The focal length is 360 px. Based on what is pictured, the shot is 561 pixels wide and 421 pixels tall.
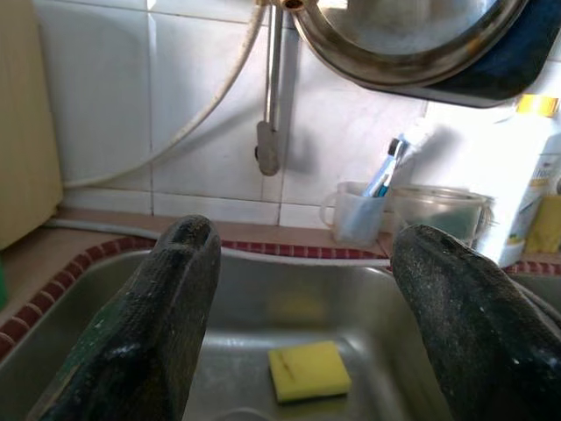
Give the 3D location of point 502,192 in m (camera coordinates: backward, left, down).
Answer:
(-0.457, -0.289, -0.021)

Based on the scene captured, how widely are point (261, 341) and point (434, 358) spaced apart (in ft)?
1.487

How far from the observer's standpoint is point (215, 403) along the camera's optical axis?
432 millimetres

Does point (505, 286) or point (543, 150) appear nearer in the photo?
point (505, 286)

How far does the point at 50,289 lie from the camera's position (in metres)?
0.347

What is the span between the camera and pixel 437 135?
1.684ft

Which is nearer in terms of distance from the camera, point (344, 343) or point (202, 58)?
point (202, 58)

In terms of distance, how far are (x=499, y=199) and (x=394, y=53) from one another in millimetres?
236

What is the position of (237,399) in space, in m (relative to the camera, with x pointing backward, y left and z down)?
(-0.437, 0.056, 0.239)

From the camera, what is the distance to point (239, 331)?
0.501 metres

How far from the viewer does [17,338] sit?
0.960 feet

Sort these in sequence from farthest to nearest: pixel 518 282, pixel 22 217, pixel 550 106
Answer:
pixel 518 282 → pixel 550 106 → pixel 22 217

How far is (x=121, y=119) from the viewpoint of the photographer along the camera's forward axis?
476 mm

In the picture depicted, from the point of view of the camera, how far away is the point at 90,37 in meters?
0.441

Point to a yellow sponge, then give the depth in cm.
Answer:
[308, 371], 45.4 cm

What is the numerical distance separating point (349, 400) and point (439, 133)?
38.9cm

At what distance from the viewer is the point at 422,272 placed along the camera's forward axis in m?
0.088
